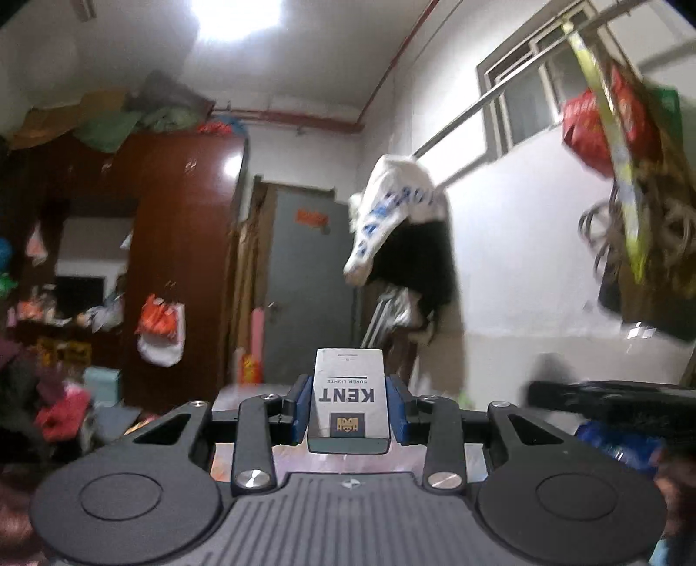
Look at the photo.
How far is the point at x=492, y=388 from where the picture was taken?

43.1 inches

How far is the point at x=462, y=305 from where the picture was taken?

52.4 inches

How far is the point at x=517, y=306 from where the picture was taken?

39.8 inches

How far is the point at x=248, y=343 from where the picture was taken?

103.3 inches

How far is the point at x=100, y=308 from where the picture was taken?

81.1 inches

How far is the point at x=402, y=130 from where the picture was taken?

80.5 inches

